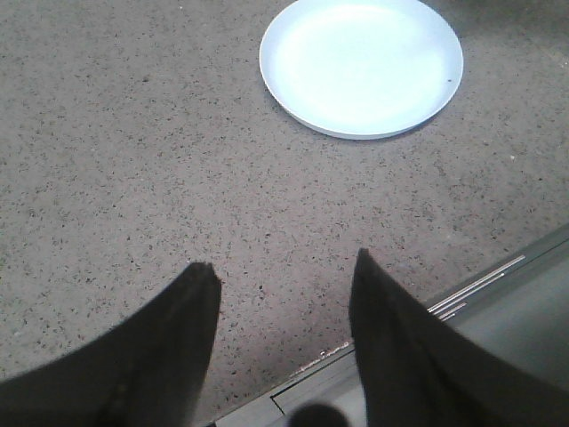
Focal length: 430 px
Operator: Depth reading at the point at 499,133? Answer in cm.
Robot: 37.3 cm
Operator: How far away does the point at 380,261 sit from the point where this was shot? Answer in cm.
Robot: 32.3 cm
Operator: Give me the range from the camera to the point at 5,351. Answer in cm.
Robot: 30.2 cm
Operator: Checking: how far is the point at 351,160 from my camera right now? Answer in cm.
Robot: 36.5 cm
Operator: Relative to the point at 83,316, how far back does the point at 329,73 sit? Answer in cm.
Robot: 9.8 cm
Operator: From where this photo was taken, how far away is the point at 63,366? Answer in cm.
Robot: 7.1 cm
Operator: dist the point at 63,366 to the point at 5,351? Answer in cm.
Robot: 29.1 cm
